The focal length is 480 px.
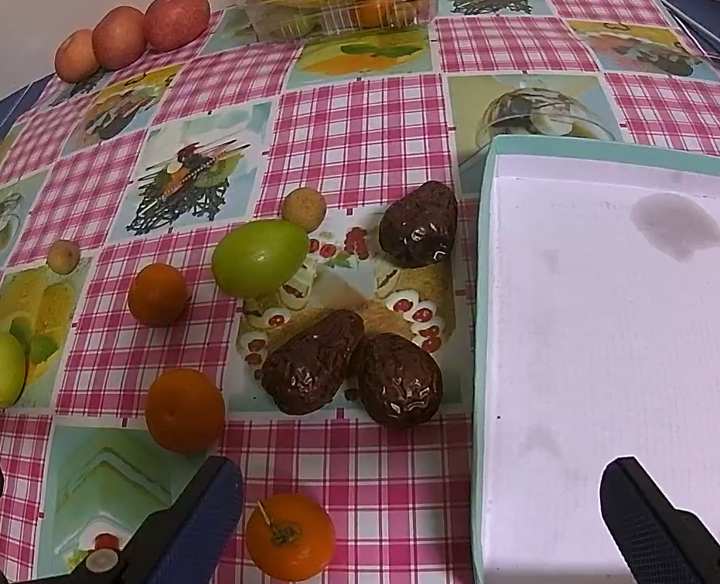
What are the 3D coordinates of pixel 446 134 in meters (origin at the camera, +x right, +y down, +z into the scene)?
(0.053, -0.101, 0.287)

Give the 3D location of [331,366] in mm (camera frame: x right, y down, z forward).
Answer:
(-12, 31, 196)

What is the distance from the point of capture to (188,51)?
44.6 cm

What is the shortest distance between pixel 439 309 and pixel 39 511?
0.827 ft

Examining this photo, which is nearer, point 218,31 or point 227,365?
point 227,365

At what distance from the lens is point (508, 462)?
178mm

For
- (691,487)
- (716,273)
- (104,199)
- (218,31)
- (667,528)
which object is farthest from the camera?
(218,31)

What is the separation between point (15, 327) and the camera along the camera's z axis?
28.1 cm

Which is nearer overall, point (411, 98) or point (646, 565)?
point (646, 565)

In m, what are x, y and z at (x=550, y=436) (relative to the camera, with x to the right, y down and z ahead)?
(0.079, 0.060, 0.179)

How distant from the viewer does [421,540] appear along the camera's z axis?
170mm

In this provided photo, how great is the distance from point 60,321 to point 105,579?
0.867 feet

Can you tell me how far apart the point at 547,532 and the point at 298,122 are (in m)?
0.293

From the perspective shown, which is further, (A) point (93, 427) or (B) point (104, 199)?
(B) point (104, 199)

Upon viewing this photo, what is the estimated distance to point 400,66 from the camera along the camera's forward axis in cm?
33.1

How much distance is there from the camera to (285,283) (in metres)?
0.251

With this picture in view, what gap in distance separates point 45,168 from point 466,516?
467mm

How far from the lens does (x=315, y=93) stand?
1.078 feet

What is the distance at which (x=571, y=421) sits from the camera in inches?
7.12

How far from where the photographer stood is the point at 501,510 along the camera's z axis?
16.8 cm

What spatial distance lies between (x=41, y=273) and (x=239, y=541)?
0.843 ft

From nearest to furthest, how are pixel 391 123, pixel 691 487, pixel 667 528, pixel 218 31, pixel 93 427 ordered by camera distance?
pixel 667 528 → pixel 691 487 → pixel 93 427 → pixel 391 123 → pixel 218 31

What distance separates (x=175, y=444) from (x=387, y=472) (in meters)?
0.093
